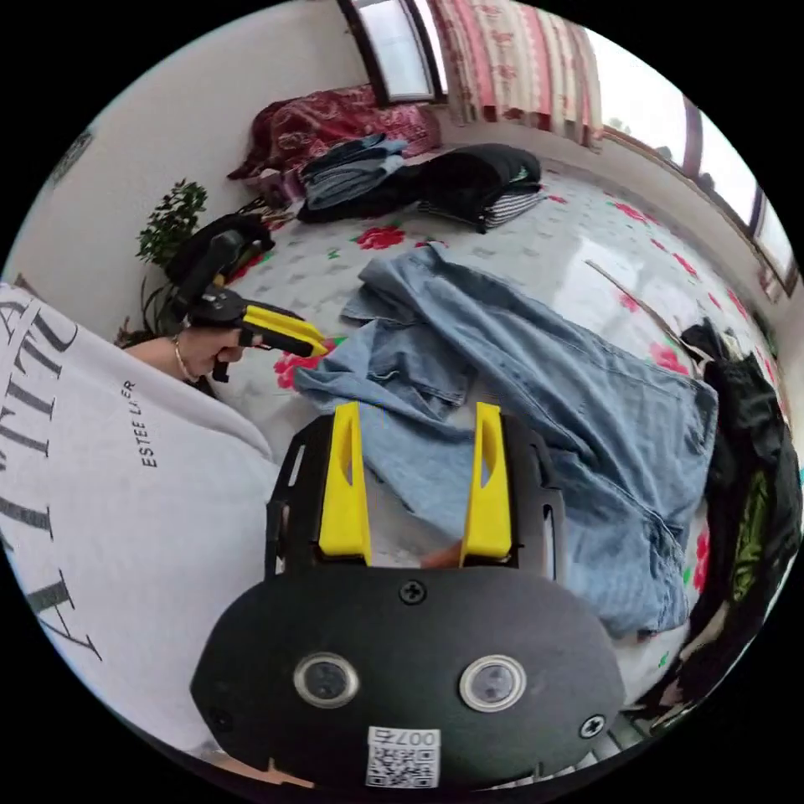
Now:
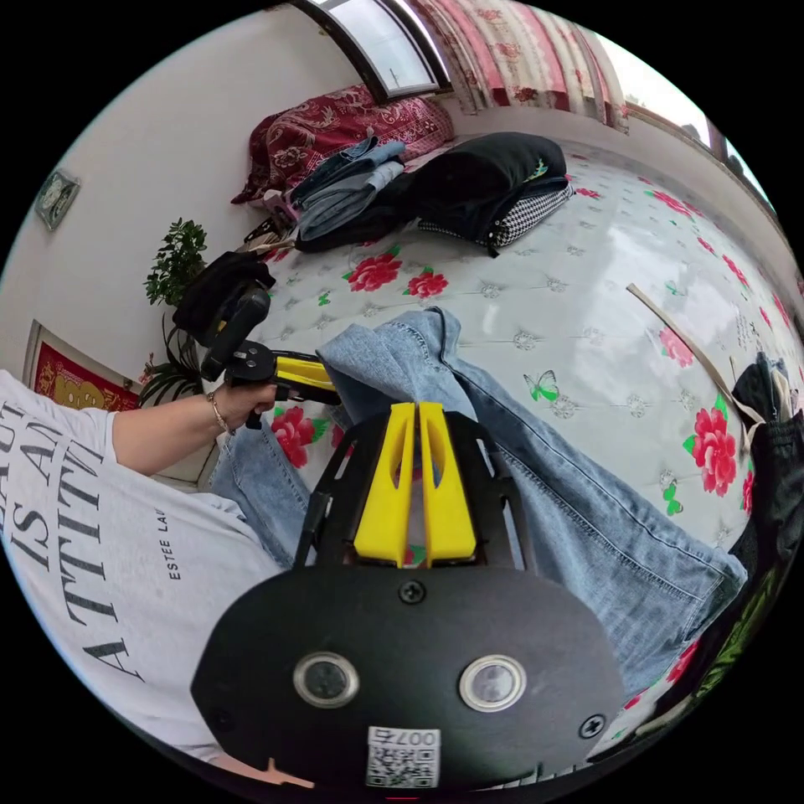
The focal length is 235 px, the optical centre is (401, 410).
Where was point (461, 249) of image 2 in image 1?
[455, 226]
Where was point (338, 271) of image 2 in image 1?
[344, 236]
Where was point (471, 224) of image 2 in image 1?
[466, 207]
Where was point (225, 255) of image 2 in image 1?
[225, 216]
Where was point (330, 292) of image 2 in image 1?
[339, 250]
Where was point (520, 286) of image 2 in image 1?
[505, 253]
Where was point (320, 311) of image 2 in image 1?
[330, 263]
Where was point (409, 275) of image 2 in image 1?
[413, 240]
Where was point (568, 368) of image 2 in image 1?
[546, 303]
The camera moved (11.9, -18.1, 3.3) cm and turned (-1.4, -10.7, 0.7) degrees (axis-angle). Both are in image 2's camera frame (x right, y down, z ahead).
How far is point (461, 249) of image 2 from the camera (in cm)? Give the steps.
Match in image 1: (455, 226)
Lens distortion: too large to triangulate
Depth by eye: about 50.6 cm
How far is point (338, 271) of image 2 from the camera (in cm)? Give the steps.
Match in image 1: (344, 236)
Lens distortion: too large to triangulate
Depth by eye: about 64.8 cm
